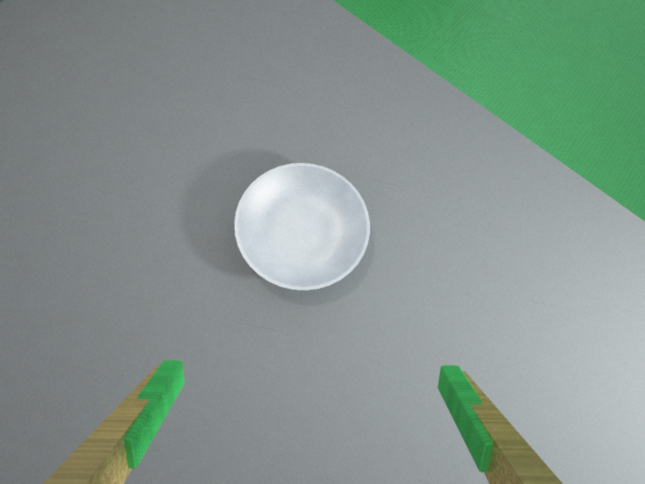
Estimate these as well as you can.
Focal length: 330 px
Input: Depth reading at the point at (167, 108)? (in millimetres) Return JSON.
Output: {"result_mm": 370}
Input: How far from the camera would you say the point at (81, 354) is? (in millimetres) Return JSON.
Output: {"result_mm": 288}
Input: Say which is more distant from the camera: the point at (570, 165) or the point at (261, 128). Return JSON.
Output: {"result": "point at (570, 165)"}
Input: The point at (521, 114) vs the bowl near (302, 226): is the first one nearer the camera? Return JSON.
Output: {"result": false}
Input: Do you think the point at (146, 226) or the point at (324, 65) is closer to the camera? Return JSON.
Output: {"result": "point at (146, 226)"}
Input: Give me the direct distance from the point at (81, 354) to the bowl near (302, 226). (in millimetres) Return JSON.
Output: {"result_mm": 227}
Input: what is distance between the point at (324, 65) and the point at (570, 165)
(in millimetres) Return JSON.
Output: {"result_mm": 1358}
